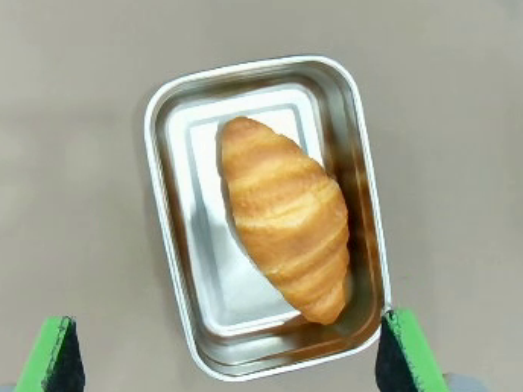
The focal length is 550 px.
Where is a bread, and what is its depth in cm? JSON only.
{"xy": [288, 205], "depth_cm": 32.0}
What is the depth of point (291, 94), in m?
0.360
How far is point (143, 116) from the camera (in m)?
0.359
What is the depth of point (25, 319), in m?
0.362
